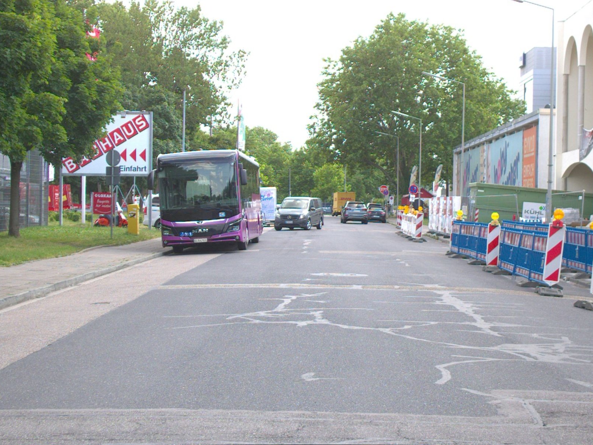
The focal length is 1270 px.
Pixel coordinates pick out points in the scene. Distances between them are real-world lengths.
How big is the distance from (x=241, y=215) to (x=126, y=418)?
30.3 meters

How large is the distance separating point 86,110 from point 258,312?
79.0ft

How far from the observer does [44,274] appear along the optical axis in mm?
25300

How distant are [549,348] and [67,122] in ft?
93.2

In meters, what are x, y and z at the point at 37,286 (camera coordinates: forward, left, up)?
(21.81, 4.45, -1.09)

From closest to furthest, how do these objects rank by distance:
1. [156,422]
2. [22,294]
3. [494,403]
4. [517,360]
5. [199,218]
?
1. [156,422]
2. [494,403]
3. [517,360]
4. [22,294]
5. [199,218]

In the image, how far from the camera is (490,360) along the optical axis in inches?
504

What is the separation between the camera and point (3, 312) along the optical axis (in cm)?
1862

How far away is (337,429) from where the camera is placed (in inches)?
343

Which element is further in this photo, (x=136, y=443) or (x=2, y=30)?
(x=2, y=30)

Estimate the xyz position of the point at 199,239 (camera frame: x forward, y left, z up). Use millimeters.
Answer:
(39106, 2983, -504)

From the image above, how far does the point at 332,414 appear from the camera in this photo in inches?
363

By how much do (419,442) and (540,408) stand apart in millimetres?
1924

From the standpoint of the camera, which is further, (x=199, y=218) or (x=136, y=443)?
(x=199, y=218)

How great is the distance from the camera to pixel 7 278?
2361 centimetres

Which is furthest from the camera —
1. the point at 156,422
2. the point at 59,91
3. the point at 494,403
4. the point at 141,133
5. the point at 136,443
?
the point at 141,133

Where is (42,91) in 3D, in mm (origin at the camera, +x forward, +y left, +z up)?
(34631, 6932, 3540)

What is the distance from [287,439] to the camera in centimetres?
822

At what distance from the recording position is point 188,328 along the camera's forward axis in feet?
49.6

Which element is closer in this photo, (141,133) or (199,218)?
(199,218)

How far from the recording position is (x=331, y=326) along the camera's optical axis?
15451 millimetres

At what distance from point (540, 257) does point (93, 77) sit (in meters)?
19.7

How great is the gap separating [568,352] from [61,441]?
706 cm
